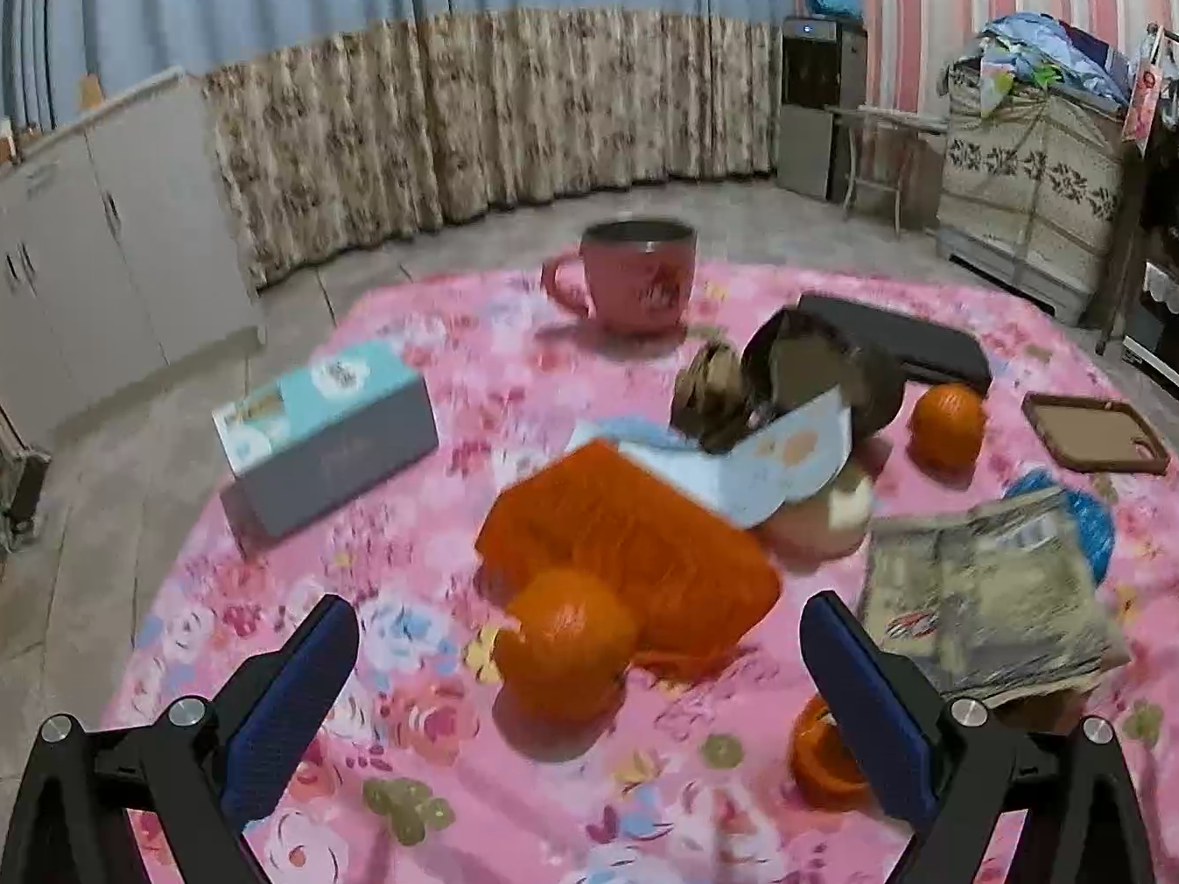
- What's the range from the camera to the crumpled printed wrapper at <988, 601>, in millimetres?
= 137
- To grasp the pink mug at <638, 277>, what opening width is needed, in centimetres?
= 10.1
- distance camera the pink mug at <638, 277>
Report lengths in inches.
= 13.0
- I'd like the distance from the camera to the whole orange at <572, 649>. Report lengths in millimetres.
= 155
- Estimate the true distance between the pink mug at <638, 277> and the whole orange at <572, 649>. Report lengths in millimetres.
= 246
